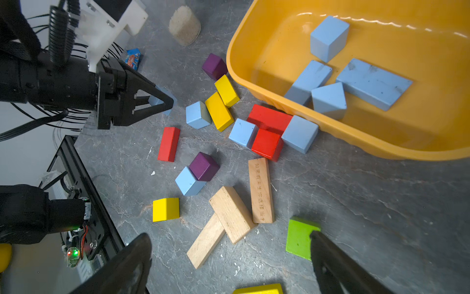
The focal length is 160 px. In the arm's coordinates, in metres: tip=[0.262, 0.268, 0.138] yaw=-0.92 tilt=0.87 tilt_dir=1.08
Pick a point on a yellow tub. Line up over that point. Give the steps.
Yellow tub: at (410, 37)
Going straight down, the gripper lands at: (273, 220)
Offset right in the image ≈ 0.162 m
Offset up in the image ≈ 0.183 m
Image right, in the arm's axes = (cos(yaw), sin(yaw)) = (cos(-0.92), sin(-0.92)) = (0.606, -0.796)
Image up, in the arm's axes = (-sin(yaw), cos(yaw)) = (0.796, 0.606)
Move = offset right × image right + offset up × image up = 0.162 × (0.606, -0.796) + 0.183 × (0.796, 0.606) = (0.244, -0.018) m
New position = tip + move = (0.262, 0.268) + (0.244, -0.018) = (0.506, 0.250) m
Length of the move = √(0.244² + (-0.018)²) = 0.245 m
Lined up to begin with (within 0.02 m)? 0.245 ≥ 0.02, so no
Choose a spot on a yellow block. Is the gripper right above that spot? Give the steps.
Yellow block: at (221, 115)
Going straight down, the gripper lands at: (273, 220)
Offset right in the image ≈ -0.072 m
Offset up in the image ≈ 0.142 m
Image right, in the arm's axes = (cos(yaw), sin(yaw)) = (cos(-0.92), sin(-0.92)) = (0.606, -0.796)
Image up, in the arm's axes = (-sin(yaw), cos(yaw)) = (0.796, 0.606)
Move = offset right × image right + offset up × image up = -0.072 × (0.606, -0.796) + 0.142 × (0.796, 0.606) = (0.069, 0.143) m
New position = tip + move = (0.262, 0.268) + (0.069, 0.143) = (0.331, 0.411) m
Length of the move = √(0.069² + 0.143²) = 0.159 m
Lined up (within 0.02 m)? 0.159 ≥ 0.02, so no
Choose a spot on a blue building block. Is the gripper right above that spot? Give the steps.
Blue building block: at (377, 86)
Going straight down, the gripper lands at: (273, 220)
Offset right in the image ≈ 0.120 m
Offset up in the image ≈ 0.130 m
Image right, in the arm's axes = (cos(yaw), sin(yaw)) = (cos(-0.92), sin(-0.92)) = (0.606, -0.796)
Image up, in the arm's axes = (-sin(yaw), cos(yaw)) = (0.796, 0.606)
Move = offset right × image right + offset up × image up = 0.120 × (0.606, -0.796) + 0.130 × (0.796, 0.606) = (0.176, -0.017) m
New position = tip + move = (0.262, 0.268) + (0.176, -0.017) = (0.438, 0.251) m
Length of the move = √(0.176² + (-0.017)²) = 0.177 m
Lined up (within 0.02 m)? 0.177 ≥ 0.02, so no
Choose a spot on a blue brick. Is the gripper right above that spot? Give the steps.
Blue brick: at (301, 132)
Going straight down, the gripper lands at: (273, 220)
Offset right in the image ≈ 0.042 m
Offset up in the image ≈ 0.091 m
Image right, in the arm's axes = (cos(yaw), sin(yaw)) = (cos(-0.92), sin(-0.92)) = (0.606, -0.796)
Image up, in the arm's axes = (-sin(yaw), cos(yaw)) = (0.796, 0.606)
Move = offset right × image right + offset up × image up = 0.042 × (0.606, -0.796) + 0.091 × (0.796, 0.606) = (0.098, 0.022) m
New position = tip + move = (0.262, 0.268) + (0.098, 0.022) = (0.360, 0.290) m
Length of the move = √(0.098² + 0.022²) = 0.100 m
Lined up (within 0.02 m)? 0.100 ≥ 0.02, so no
